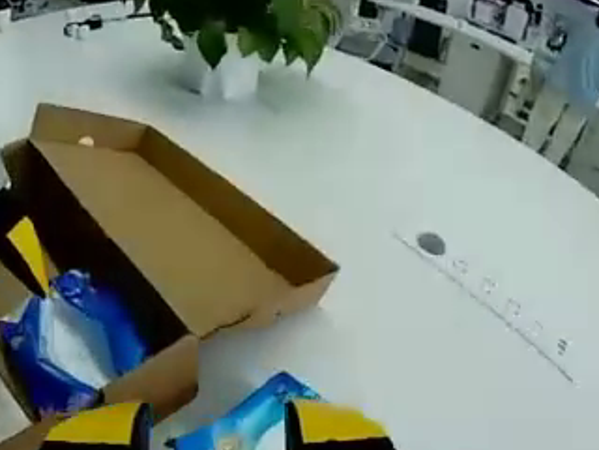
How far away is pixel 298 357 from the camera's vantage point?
1.027 ft

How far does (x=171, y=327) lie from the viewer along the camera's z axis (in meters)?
0.222

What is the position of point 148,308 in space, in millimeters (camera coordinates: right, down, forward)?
(-95, 54, 236)

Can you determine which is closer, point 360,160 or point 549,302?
point 549,302

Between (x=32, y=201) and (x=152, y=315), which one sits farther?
(x=32, y=201)

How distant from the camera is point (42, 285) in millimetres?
193

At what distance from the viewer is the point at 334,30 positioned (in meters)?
0.647

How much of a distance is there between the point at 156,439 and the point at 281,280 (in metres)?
0.172

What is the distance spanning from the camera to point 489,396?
1.031 ft

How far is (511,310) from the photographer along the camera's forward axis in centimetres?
40.7

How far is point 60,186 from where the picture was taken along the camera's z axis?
0.290m

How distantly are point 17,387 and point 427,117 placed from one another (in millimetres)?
837

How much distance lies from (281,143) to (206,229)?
0.853 ft

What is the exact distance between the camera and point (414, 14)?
9.959ft

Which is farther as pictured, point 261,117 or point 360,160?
point 261,117

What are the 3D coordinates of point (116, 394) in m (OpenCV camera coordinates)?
(-0.093, 0.091, 0.178)

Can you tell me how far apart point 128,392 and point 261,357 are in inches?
5.37
